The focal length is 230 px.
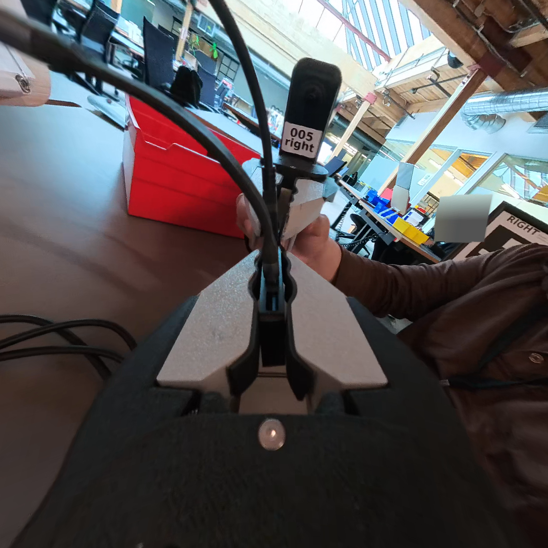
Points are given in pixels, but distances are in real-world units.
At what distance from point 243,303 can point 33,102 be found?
31.6cm

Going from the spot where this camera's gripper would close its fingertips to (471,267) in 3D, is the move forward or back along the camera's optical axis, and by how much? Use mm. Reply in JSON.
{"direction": "forward", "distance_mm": 258}

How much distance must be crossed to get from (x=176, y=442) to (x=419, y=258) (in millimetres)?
2502

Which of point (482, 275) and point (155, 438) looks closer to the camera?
point (155, 438)

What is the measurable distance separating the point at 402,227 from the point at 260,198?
8.221 feet

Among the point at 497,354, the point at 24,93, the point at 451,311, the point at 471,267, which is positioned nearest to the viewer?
the point at 24,93

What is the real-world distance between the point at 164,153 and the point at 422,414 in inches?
11.47

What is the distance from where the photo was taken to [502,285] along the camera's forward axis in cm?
34.9

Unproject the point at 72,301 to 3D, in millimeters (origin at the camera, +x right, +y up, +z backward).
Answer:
(-150, -20, -171)

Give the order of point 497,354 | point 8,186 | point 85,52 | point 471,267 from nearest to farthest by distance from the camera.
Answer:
1. point 85,52
2. point 8,186
3. point 497,354
4. point 471,267

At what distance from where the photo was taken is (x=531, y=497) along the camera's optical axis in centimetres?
23.2

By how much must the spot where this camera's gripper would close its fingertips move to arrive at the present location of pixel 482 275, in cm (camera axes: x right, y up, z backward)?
(35.9, -1.7, -24.4)

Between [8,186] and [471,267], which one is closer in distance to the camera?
[8,186]

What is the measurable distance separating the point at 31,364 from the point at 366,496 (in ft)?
0.595

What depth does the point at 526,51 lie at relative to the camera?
310.4 centimetres

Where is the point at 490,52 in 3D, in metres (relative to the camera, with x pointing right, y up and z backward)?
(2.965, 3.035, -3.145)

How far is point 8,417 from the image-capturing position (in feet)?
0.371

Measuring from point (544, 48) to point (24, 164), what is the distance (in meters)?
5.582

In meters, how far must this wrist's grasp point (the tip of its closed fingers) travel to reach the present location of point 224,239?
0.224

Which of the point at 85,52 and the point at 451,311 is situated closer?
the point at 85,52

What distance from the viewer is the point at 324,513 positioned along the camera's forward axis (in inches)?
1.57

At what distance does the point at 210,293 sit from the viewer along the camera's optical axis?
0.097 meters

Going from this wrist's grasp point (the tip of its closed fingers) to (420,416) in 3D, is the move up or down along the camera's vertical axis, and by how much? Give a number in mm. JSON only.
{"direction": "down", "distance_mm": 50}

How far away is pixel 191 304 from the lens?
0.299 feet

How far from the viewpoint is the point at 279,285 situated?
0.336 feet

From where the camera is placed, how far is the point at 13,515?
3.72 inches

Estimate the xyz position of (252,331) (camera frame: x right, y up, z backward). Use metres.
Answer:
(-0.007, -0.020, -0.079)
